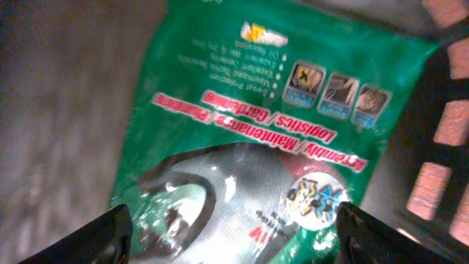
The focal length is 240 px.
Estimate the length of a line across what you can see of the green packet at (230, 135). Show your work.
True span ≈ 13.4 cm
Endpoints: (133, 108), (370, 175)
Span in pixels = √((370 − 133)² + (175 − 108)²) = 246 px
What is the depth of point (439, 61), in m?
0.112
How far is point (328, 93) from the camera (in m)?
0.114
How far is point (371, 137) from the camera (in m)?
0.121
